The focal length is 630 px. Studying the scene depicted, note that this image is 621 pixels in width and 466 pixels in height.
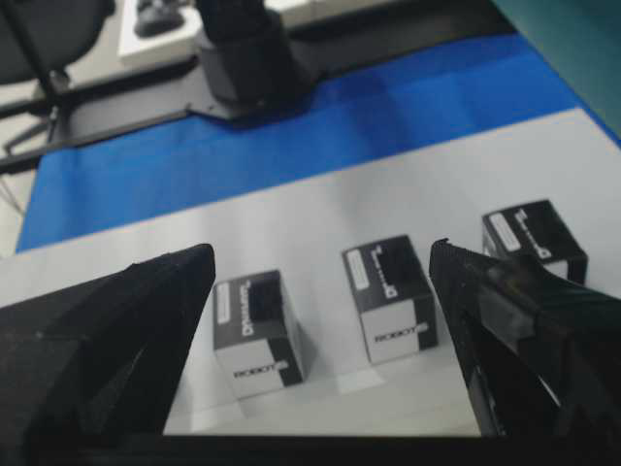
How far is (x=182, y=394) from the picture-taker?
17.15 inches

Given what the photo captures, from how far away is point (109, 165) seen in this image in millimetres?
802

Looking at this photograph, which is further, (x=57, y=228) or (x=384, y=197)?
(x=57, y=228)

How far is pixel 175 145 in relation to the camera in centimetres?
80.8

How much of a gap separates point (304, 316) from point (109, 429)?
35.4 cm

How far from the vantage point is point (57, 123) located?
91.6 centimetres

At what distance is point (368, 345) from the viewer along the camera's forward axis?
1.346 ft

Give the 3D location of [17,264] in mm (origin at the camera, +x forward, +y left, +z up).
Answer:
(580, 266, -21)

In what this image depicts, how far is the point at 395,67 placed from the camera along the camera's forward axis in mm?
848

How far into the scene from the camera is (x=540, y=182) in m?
0.523

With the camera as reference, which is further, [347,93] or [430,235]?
[347,93]

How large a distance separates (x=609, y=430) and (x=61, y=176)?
81.2 centimetres

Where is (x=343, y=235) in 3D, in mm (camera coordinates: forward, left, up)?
(523, -31, 5)

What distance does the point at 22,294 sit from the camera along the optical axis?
0.548 meters

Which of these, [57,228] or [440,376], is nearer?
[440,376]

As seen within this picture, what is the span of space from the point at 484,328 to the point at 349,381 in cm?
30.0

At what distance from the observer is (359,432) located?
395 mm

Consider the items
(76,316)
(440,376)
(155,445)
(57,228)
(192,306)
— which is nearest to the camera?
(155,445)

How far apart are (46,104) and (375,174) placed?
2.040 feet

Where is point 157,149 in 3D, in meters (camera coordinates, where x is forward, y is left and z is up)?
(0.806, 0.191, 0.117)

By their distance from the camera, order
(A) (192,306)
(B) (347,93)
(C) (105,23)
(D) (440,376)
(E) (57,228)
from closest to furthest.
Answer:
1. (A) (192,306)
2. (D) (440,376)
3. (E) (57,228)
4. (B) (347,93)
5. (C) (105,23)

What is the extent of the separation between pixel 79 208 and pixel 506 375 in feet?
2.285

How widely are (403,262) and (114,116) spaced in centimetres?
62.5
